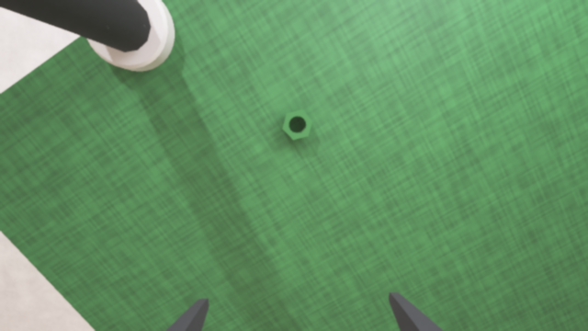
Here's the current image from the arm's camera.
<question>Can you tell me whether the point at x=111, y=319 or the point at x=553, y=52 is closer to the camera? Return JSON.</question>
<answer>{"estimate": "point at x=553, y=52"}</answer>
<question>How far back from the lens is the point at x=338, y=45? Give it in metres. Return JSON.</question>
<answer>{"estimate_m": 0.294}</answer>
<question>Who is nearer to the camera, the point at x=373, y=326 or the nut at x=307, y=124? Return JSON.</question>
<answer>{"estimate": "nut at x=307, y=124"}</answer>
